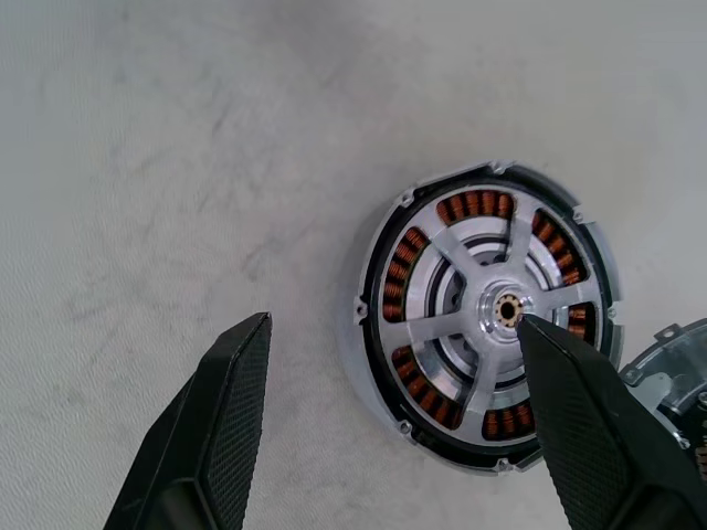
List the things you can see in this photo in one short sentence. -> There are two black gripper fingers, a round motor part with copper windings, and part of another metal and black piece at the right edge, all over a pale surface.
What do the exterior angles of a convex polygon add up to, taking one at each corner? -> They always add up to 360 degrees.
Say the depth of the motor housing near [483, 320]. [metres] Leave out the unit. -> 0.133
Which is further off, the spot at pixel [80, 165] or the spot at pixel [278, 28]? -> spot at pixel [278, 28]
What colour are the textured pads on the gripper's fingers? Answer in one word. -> Black
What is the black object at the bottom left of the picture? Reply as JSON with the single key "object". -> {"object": "gripper finger"}
